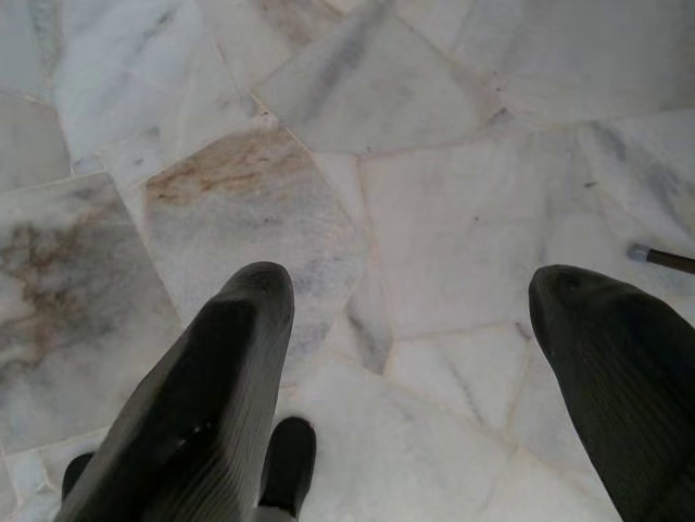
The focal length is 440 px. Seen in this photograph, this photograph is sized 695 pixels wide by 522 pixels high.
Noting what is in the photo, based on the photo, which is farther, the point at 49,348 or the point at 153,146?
the point at 153,146

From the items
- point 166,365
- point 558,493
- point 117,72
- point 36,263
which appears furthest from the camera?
point 117,72

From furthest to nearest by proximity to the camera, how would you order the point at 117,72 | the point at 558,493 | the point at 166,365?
1. the point at 117,72
2. the point at 558,493
3. the point at 166,365

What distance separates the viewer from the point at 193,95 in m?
0.79

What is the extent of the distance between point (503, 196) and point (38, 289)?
778mm

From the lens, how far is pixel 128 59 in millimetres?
820

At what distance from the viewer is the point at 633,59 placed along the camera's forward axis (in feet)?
2.81

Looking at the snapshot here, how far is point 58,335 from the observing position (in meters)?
0.69

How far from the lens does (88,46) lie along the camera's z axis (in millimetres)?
833

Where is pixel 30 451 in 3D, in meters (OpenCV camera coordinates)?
(-0.465, 0.280, 0.648)

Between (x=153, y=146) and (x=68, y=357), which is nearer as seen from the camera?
(x=68, y=357)

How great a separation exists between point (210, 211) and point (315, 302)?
237mm

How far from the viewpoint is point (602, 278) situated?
8.4 cm

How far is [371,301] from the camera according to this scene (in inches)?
27.21

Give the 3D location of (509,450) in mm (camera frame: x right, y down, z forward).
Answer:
(237, 276, 637)

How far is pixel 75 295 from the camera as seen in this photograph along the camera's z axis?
70.4 cm

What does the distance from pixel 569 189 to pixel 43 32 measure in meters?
1.02

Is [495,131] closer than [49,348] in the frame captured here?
No

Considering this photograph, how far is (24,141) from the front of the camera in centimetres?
78.0

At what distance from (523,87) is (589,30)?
8.25 inches

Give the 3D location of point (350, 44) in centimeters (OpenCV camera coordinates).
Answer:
(0.7, -40.4, 81.4)

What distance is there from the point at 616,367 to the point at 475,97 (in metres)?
0.81

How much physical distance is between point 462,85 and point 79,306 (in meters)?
0.76
